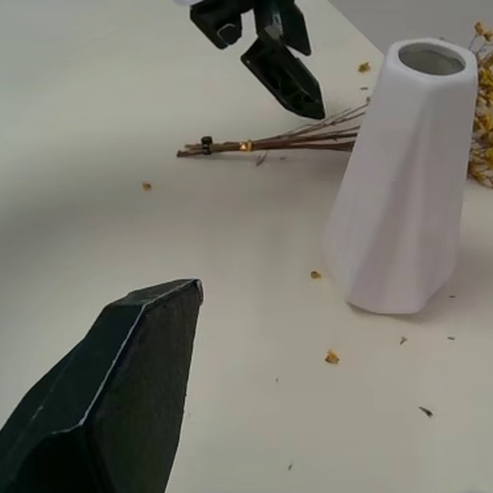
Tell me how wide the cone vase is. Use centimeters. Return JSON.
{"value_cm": 6.0}
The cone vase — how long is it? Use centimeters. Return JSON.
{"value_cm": 15.0}
